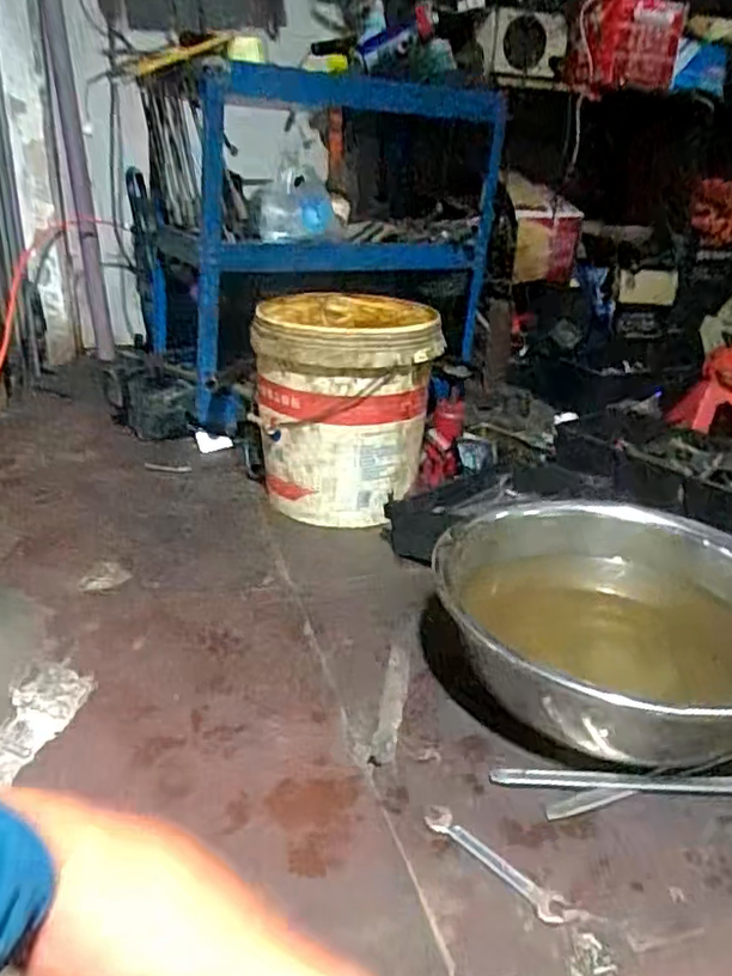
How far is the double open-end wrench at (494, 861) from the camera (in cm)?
65.2
